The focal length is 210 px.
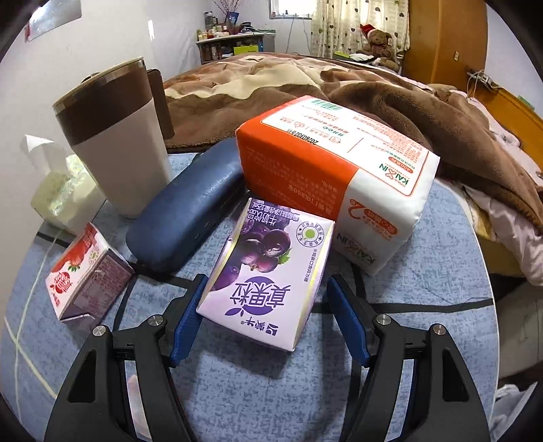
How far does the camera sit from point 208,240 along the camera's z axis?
0.521ft

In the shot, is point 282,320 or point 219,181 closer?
point 282,320

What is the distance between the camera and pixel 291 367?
10.2 cm

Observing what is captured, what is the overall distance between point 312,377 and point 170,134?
26.7 cm

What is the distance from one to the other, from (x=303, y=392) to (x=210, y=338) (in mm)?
65

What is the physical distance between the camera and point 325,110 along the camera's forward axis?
0.144m

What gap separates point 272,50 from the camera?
159.8 centimetres

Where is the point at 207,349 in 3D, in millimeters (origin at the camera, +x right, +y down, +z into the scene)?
(-36, 75, 109)

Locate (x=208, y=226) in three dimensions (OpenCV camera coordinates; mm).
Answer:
(-47, 0, 165)

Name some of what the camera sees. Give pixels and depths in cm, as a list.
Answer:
- tabletop (424,272): 12.9 cm
- purple carton (268,272): 9.5 cm

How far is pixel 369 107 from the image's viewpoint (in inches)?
15.05

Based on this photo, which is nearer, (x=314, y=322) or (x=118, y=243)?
(x=314, y=322)

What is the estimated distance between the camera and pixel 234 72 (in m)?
0.622

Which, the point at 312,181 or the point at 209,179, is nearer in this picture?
the point at 312,181

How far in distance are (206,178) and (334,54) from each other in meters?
2.206

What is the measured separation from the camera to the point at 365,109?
38.8cm

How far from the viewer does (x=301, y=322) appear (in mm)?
81

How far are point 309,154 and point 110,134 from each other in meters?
0.147
